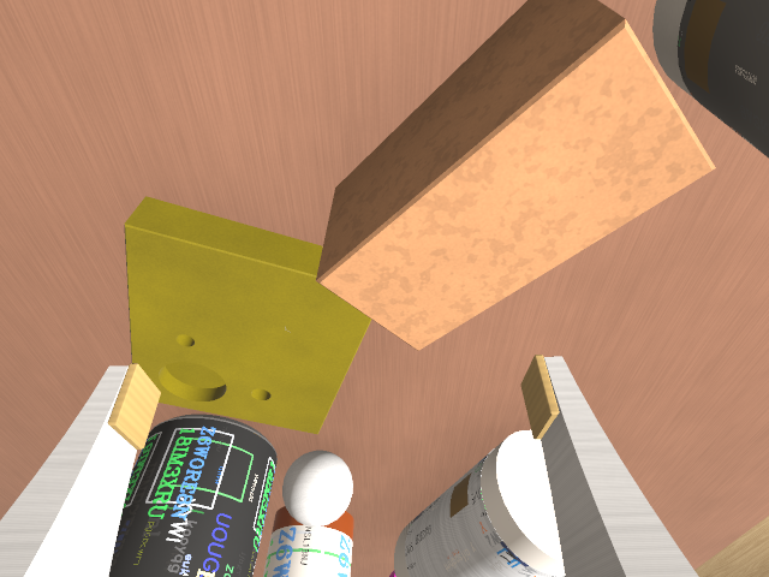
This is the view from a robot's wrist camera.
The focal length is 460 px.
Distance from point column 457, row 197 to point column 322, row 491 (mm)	198
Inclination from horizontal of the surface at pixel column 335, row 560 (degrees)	90
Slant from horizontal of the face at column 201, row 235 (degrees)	90
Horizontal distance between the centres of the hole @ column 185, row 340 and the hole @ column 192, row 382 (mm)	29
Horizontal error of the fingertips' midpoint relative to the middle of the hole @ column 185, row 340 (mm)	79
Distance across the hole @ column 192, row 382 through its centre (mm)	29
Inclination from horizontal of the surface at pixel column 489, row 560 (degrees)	40
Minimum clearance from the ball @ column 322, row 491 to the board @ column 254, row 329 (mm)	33
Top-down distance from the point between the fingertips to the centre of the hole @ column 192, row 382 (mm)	99
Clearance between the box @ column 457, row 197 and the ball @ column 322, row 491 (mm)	143
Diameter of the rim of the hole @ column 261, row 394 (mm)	9
